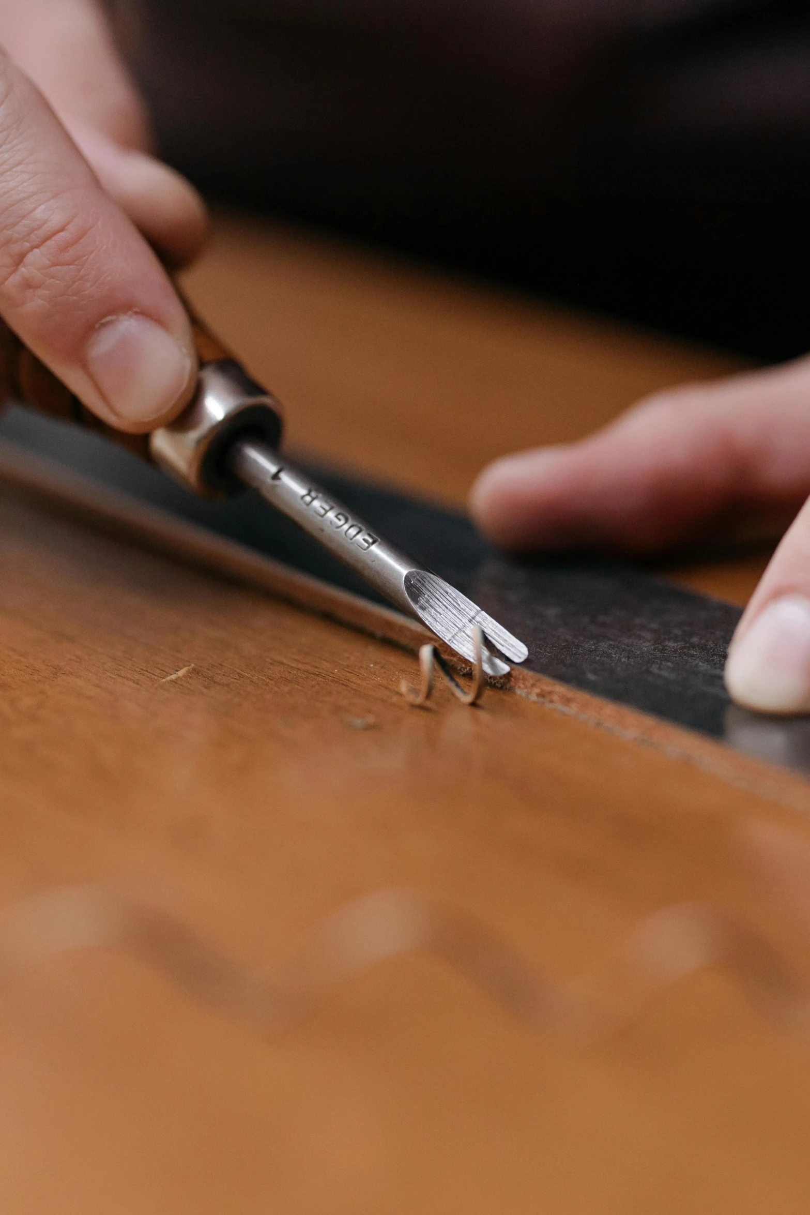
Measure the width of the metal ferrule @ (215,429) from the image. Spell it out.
Seventeen millimetres.
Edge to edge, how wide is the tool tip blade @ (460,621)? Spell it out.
Six millimetres.
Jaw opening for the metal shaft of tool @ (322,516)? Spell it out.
Six millimetres.
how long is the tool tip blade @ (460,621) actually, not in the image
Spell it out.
Eighteen millimetres.
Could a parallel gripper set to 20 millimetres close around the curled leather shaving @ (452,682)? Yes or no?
Yes.
